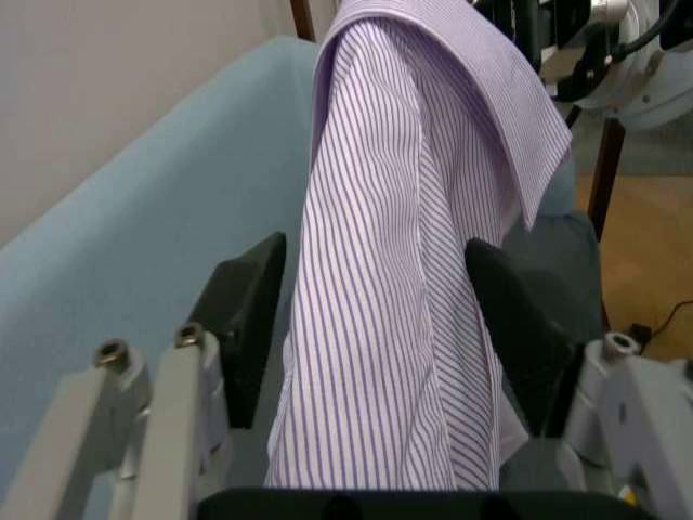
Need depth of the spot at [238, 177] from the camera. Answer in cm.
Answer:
about 73.2 cm
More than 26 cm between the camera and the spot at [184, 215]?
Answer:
yep
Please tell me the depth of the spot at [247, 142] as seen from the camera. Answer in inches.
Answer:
about 29.5 in
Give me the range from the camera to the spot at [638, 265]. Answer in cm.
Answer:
about 114.0 cm
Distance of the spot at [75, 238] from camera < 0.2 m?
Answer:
nope
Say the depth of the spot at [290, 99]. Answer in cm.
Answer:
about 86.2 cm
